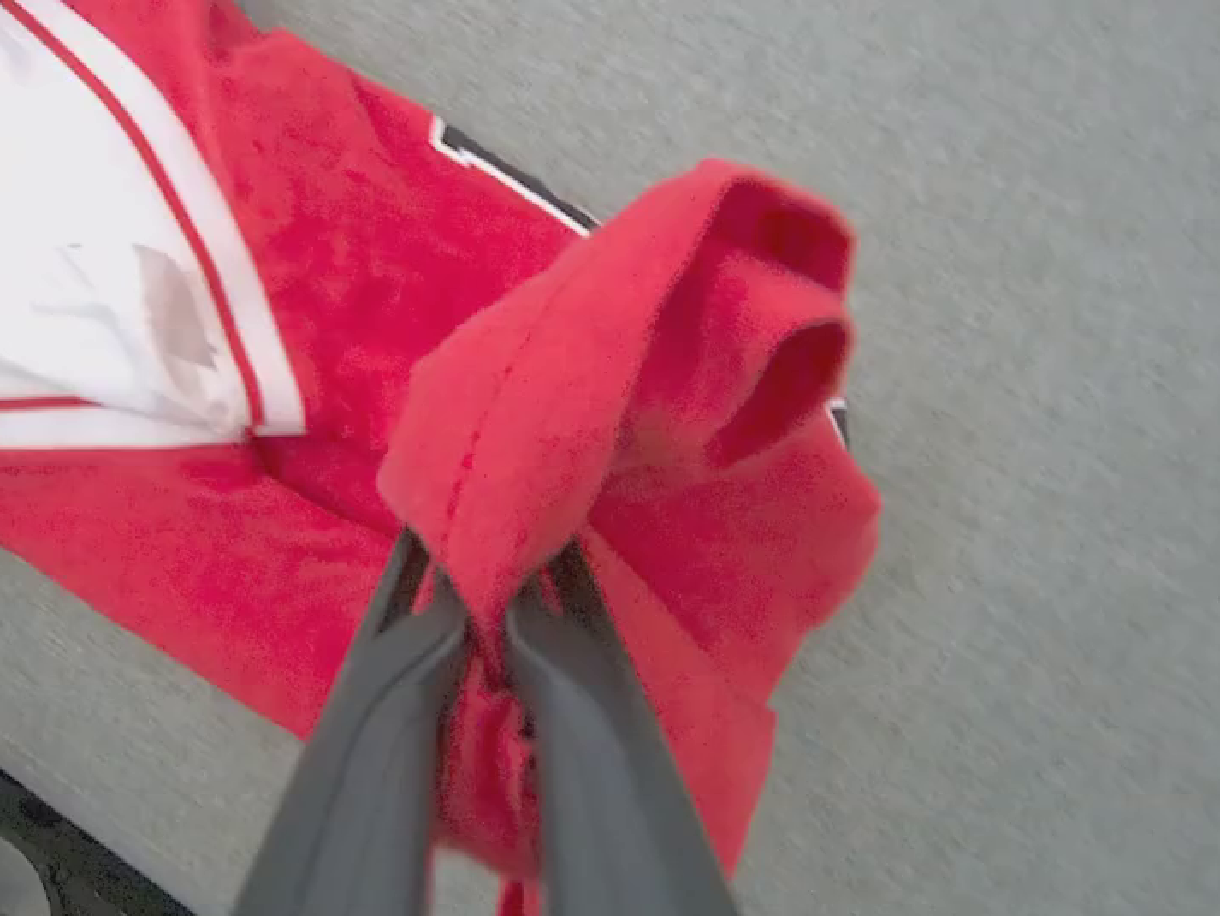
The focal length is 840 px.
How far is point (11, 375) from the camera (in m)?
0.208
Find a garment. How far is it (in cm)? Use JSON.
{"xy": [100, 305], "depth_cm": 20.2}
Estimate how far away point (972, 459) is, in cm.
20.7
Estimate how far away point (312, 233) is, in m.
0.213
